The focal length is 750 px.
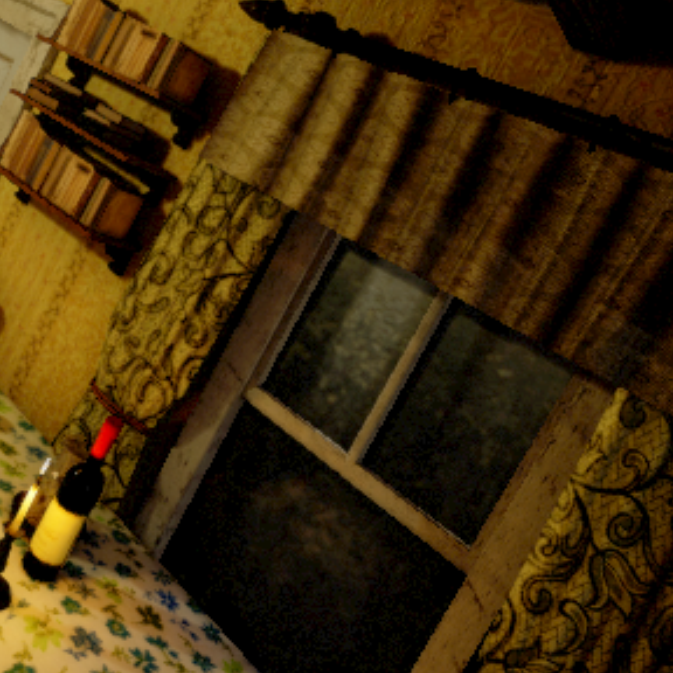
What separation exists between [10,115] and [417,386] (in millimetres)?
2156

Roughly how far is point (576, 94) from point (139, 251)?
5.11 ft

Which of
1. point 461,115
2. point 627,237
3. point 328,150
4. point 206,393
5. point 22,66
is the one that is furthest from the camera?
point 22,66

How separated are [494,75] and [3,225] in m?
2.15

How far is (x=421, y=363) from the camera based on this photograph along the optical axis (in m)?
2.32

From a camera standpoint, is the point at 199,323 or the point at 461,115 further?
the point at 199,323

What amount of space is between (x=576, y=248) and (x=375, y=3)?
42.8 inches

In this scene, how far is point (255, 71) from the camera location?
7.57 feet

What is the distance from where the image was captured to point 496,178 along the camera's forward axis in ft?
6.48

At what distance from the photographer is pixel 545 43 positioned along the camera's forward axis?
2.15 m

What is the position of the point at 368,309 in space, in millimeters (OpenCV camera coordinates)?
(85, -100, 2399)

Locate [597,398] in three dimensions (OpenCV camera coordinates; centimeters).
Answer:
(62, 13, 205)

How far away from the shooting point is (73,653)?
186 cm

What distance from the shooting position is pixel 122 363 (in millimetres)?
2546

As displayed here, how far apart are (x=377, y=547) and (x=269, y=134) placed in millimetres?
1262

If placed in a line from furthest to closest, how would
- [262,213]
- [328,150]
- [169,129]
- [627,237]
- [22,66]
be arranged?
[22,66] > [169,129] > [262,213] > [328,150] > [627,237]

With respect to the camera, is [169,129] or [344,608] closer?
[344,608]

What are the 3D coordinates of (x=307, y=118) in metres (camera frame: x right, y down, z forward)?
(-0.09, -0.67, 2.23)

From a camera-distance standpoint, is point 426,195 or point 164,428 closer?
point 426,195

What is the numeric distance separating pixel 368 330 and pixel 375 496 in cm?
48

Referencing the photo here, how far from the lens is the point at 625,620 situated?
1.88 metres

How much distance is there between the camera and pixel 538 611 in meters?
1.93

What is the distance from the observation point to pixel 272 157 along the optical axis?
7.45 ft
